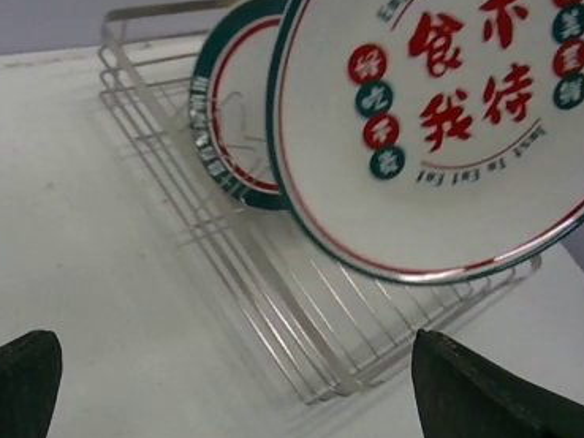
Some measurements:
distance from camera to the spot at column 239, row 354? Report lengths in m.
0.539 metres.

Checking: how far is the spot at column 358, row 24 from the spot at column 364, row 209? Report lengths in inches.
3.3 inches.

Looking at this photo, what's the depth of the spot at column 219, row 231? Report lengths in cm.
60.2 centimetres.

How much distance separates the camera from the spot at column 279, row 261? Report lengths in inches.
24.4 inches.

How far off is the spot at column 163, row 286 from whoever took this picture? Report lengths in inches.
21.4 inches.

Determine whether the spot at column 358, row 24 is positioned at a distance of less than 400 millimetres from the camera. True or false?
True.

